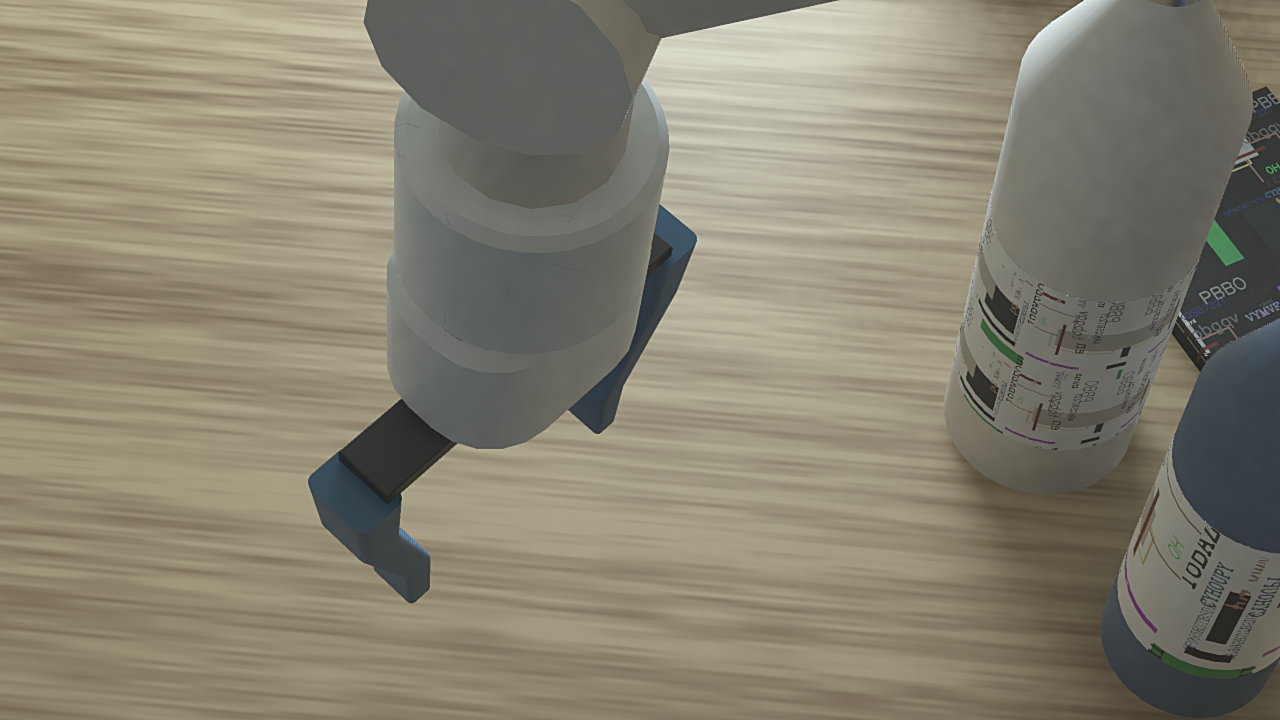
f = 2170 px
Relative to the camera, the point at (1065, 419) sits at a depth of 933mm.
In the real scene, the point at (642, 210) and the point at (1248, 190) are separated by 599mm, point to point.
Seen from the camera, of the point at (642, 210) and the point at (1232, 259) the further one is the point at (1232, 259).
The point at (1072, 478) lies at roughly 978mm from the camera.
